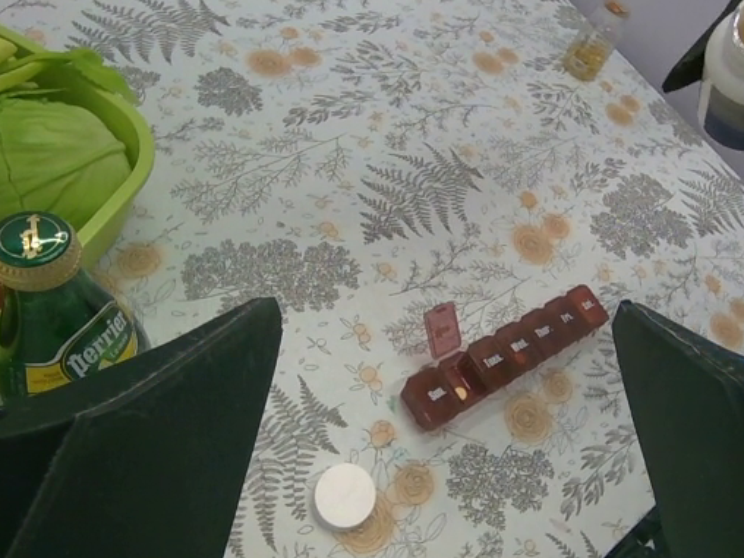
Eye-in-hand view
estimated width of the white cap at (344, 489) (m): 0.037
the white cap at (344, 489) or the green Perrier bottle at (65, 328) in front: green Perrier bottle
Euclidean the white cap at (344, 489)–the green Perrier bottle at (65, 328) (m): 0.195
